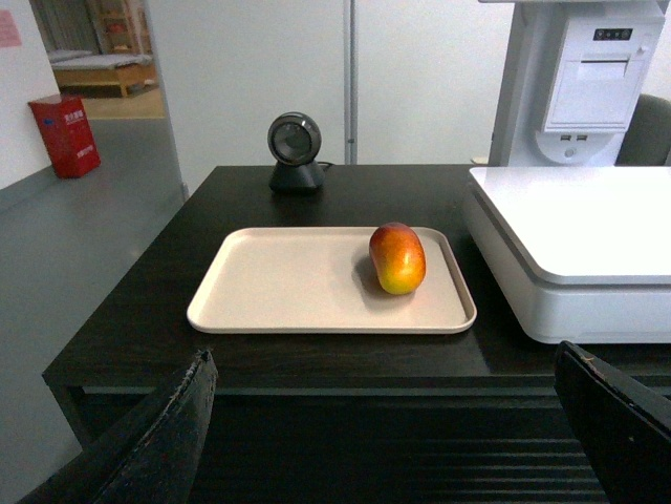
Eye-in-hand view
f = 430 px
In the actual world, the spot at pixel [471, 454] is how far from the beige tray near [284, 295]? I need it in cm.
25 centimeters.

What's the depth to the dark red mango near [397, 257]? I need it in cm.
46 centimeters.

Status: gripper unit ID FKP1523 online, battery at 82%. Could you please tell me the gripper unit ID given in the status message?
The gripper unit ID is FKP1523.

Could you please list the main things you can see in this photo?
Beige tray, red-orange fruit, black table, white bin, round black device, red box

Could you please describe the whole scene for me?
A black table holds a beige tray with a red-orange fruit on its right side, and a round black device stands behind it. A large white bin is on the right, with a white machine behind it. In the background there are pale panels, a red box on the left and some wooden furniture further back.

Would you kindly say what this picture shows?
A red-orange fruit sits on a beige tray on a black table, with a white bin to the right and dark gripper fingers at the lower edges.

